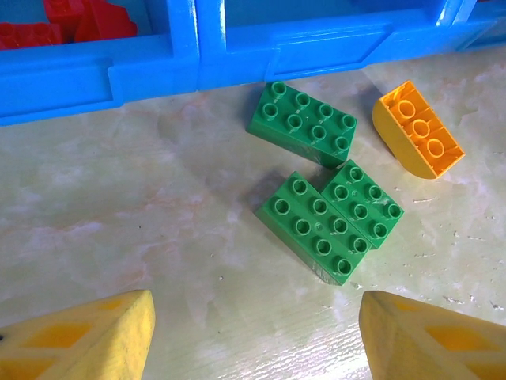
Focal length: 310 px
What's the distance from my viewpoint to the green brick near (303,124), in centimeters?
19.0
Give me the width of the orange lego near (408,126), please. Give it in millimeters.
37
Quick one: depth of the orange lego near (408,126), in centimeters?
20.9
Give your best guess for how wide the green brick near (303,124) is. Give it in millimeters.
36
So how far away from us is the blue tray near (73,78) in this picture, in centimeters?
13.7
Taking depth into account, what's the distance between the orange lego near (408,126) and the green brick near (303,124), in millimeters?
77
